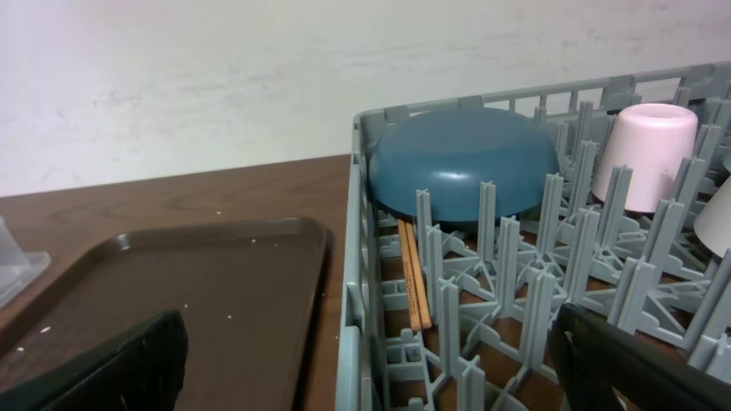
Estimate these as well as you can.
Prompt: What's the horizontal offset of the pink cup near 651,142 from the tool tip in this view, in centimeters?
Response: right by 25

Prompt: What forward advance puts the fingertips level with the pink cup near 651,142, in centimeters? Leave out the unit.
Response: 24

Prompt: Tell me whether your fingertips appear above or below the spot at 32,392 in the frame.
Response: above

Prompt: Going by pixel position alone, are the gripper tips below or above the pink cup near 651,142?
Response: below

